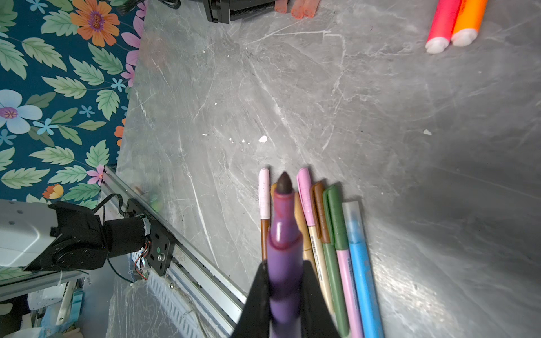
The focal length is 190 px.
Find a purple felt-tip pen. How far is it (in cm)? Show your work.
Pixel: (284, 241)
Opposite edges: (267, 254), (302, 254)
Size in the image = 302 - 267 = 35 px
True size: about 1.3 cm
Distance from the camera = focal length * true size / size in the image = 190 * 1.3 / 35 = 7.1 cm
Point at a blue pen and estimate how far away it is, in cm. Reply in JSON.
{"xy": [370, 317], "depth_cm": 16.4}
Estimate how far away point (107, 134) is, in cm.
55.4
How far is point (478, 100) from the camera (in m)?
0.15
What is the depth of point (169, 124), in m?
0.39
